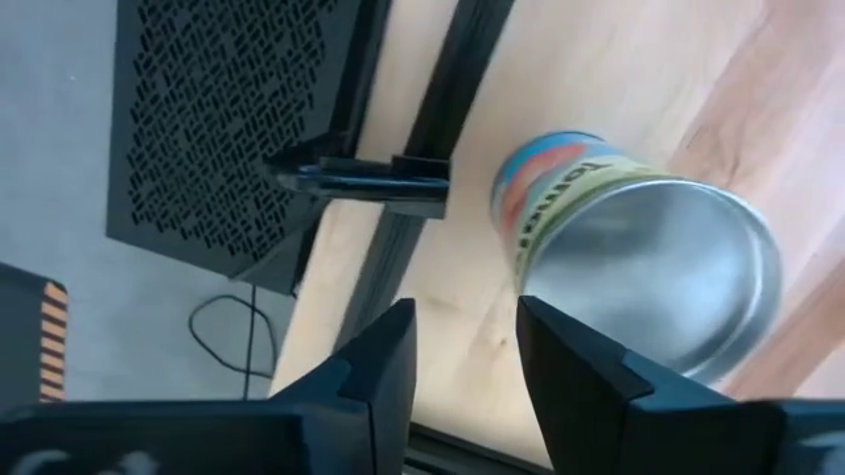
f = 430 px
In the wrist view, how should the gripper be shifted to sit in line with the can seen at (634, 257) in millimetres?
Answer: To point right at the can seen at (634, 257), I need to shift 43 millimetres to the right and 14 millimetres up.
I need the approach-axis distance from the fingertips to the can seen at (634, 257). Measure in millimetres.
Answer: The approach depth from the fingertips to the can seen at (634, 257) is about 5 millimetres.
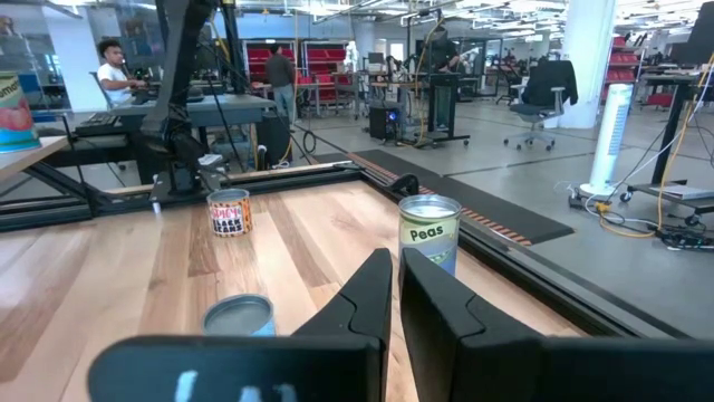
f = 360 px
In the wrist view, how should the gripper be shifted to sit in line with the grey-topped can seen at (239, 315) in millimetres?
Answer: To point right at the grey-topped can seen at (239, 315), I need to shift 133 millimetres to the left and 170 millimetres down.
I need the approach-axis distance from the fingertips to the grey-topped can seen at (239, 315). Measure in millimetres.
Answer: The approach depth from the fingertips to the grey-topped can seen at (239, 315) is about 196 millimetres.
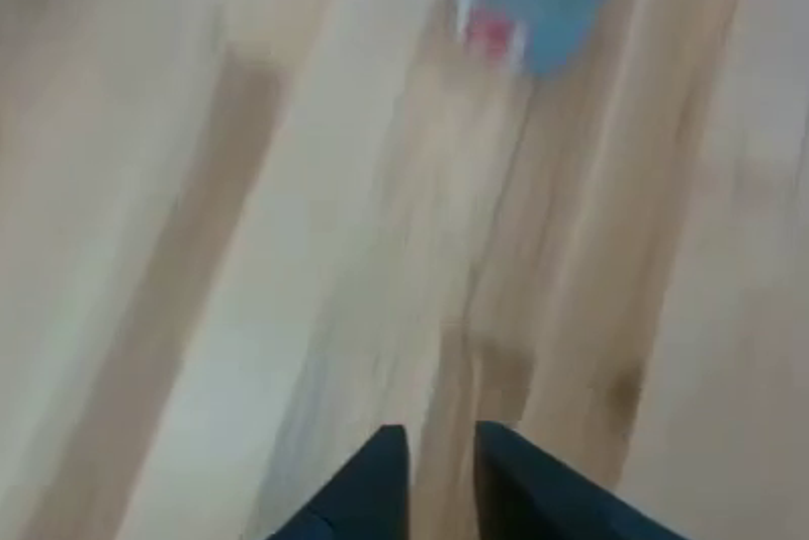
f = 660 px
In the wrist view, how should the gripper be shifted to sit in line with the blue can seen at (534, 13) in millimetres?
Answer: To point right at the blue can seen at (534, 13), I need to shift 52 millimetres to the right and 89 millimetres up.
I need the approach-axis distance from the fingertips to the blue can seen at (534, 13). Measure in millimetres.
Answer: The approach depth from the fingertips to the blue can seen at (534, 13) is about 196 millimetres.
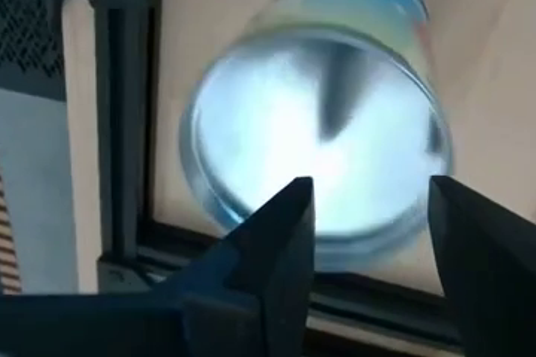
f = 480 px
In the wrist view, how should the gripper be shifted to sit in line with the blue-labelled can seen at (319, 140) in millimetres?
Answer: To point right at the blue-labelled can seen at (319, 140), I need to shift 12 millimetres to the left and 6 millimetres up.
I need the approach-axis distance from the fingertips to the blue-labelled can seen at (319, 140). Measure in millimetres.
Answer: The approach depth from the fingertips to the blue-labelled can seen at (319, 140) is about 19 millimetres.
